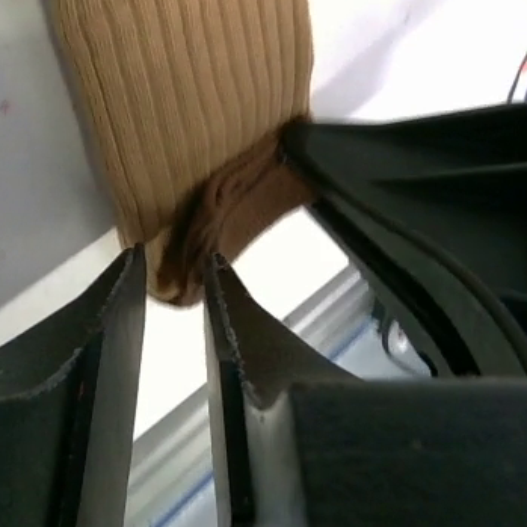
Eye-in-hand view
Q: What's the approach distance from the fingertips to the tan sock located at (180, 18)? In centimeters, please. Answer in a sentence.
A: The along-axis distance from the fingertips to the tan sock located at (180, 18) works out to 3.8 cm.
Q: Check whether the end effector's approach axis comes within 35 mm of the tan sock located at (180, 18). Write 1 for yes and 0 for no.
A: 0
